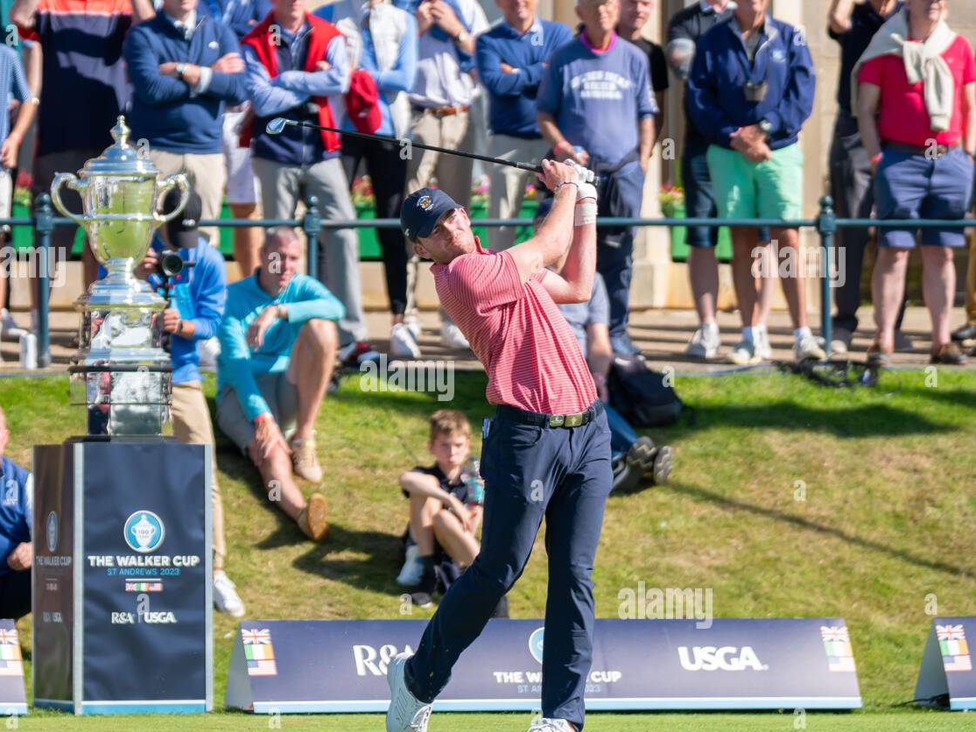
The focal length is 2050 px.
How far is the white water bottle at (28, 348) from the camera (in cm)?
1382.8
